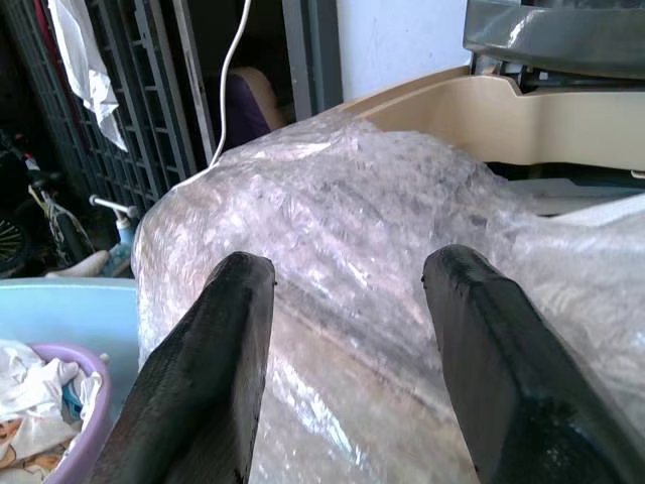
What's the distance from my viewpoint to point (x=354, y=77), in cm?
Maybe 73.5 centimetres.
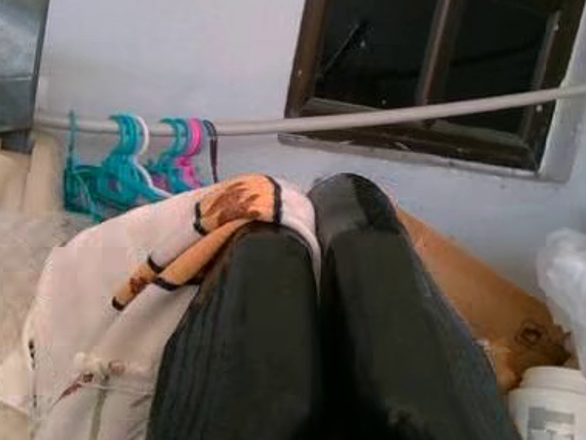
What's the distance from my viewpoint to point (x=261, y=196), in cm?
Maybe 8.4 centimetres.
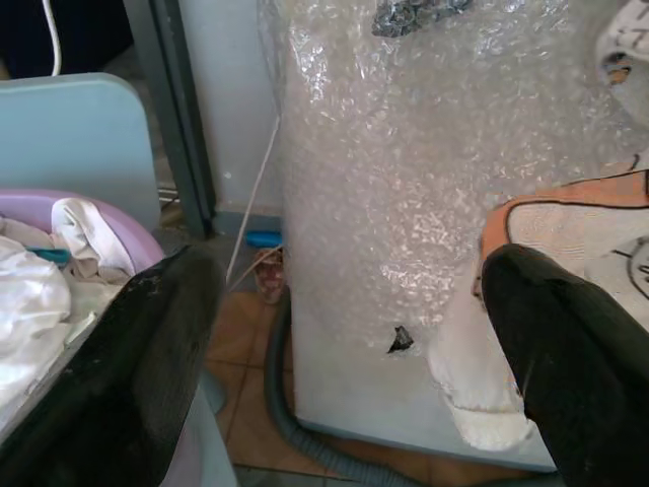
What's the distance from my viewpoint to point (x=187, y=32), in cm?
Maybe 80.6 centimetres.
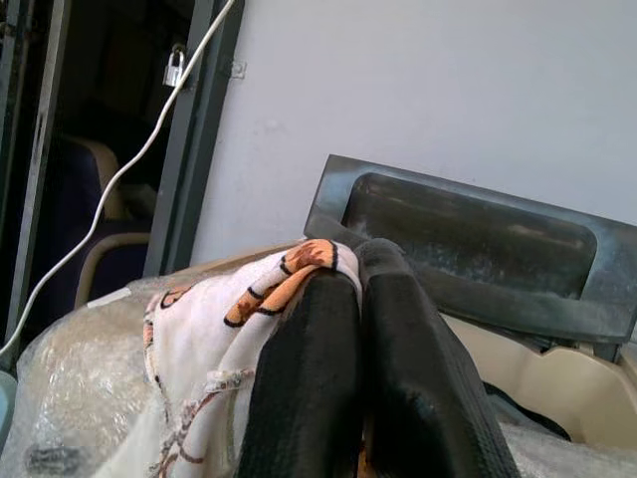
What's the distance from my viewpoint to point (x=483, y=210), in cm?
Maybe 54.1 centimetres.
